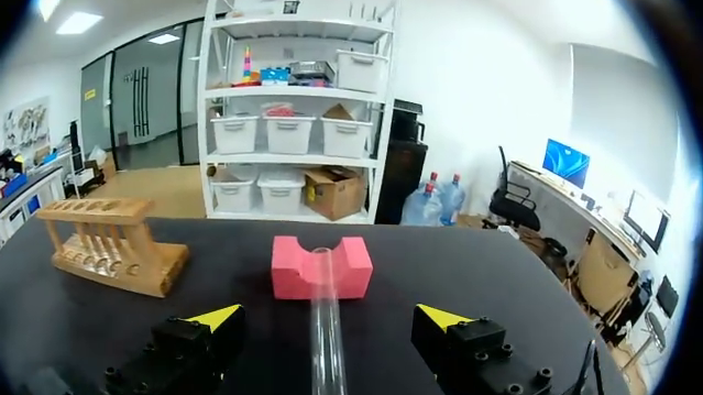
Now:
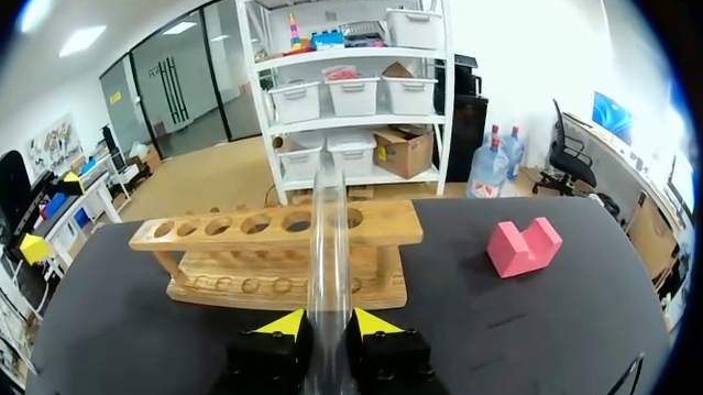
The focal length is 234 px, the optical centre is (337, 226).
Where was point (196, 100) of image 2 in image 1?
[159, 117]
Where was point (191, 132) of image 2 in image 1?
[151, 149]
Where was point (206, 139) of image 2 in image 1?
[161, 158]
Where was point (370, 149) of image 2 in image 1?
[298, 187]
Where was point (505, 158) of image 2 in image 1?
[438, 204]
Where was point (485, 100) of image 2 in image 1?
[425, 147]
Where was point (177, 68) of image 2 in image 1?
[149, 80]
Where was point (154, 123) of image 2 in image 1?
[118, 131]
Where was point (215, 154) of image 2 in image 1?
[164, 175]
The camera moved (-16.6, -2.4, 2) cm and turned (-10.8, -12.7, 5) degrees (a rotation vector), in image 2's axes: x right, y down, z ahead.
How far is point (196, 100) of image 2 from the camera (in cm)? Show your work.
In image 1: (159, 117)
Lens distortion: too large to triangulate
Depth ≈ 258.8 cm
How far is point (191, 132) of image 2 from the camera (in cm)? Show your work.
In image 1: (151, 149)
Lens distortion: too large to triangulate
Depth ≈ 291.0 cm
